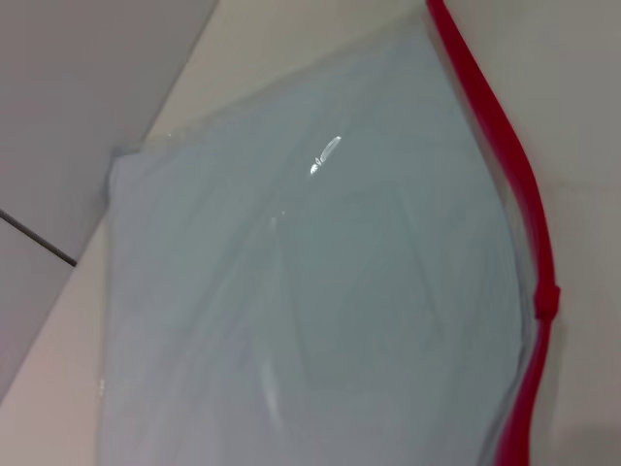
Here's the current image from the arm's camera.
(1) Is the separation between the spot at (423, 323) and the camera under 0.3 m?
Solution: Yes
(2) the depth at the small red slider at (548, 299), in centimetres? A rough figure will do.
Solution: About 22 cm
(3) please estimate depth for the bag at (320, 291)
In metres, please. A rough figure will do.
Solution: About 0.27 m
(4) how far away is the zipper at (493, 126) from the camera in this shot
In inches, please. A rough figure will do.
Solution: About 11 in
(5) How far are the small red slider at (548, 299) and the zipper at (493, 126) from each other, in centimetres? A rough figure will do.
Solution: About 9 cm
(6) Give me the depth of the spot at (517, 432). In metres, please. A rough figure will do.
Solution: About 0.21 m
